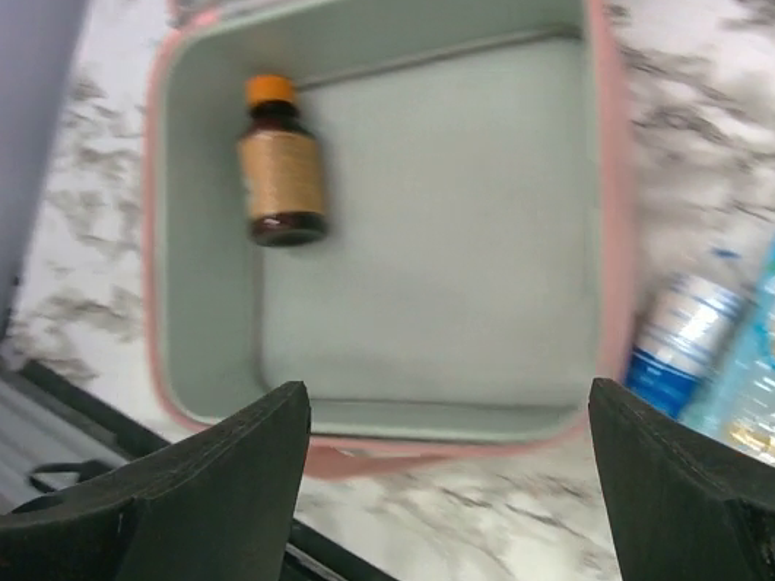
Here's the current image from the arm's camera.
Q: What forward distance along the approach axis separates the fingertips from the orange cap? I need it in cm.
A: The remaining forward travel before the fingers are even with the orange cap is 24.7 cm.
Q: how far till the fingertips are even with the brown bottle
I need it in cm.
A: Moving straight along its axis, the tool tip reaches the level of the brown bottle after 20.3 cm.
Q: How should I move, left or right, to get my gripper in line with the brown bottle?
A: To center on the brown bottle, the arm must translate left.
Q: Which way, and how far, should the hand shift sideways to be centered on the orange cap? I need it in cm.
A: Compared with the fingertips, the orange cap sits off to the side by 11.6 cm to the left.
